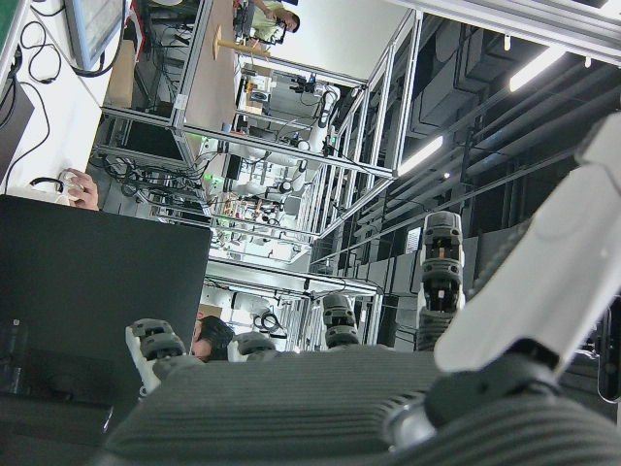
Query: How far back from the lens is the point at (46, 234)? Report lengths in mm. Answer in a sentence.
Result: The distance from the camera to the point at (46, 234) is 647 mm.
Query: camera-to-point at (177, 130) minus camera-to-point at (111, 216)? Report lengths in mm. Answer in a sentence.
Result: The point at (177, 130) is more remote from the camera than the point at (111, 216) by 1586 mm.
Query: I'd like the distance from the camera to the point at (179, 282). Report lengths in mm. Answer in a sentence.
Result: The distance between the lens and the point at (179, 282) is 654 mm.
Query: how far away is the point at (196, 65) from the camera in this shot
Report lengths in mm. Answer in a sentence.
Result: Seen from the camera, the point at (196, 65) lies at a depth of 2308 mm.
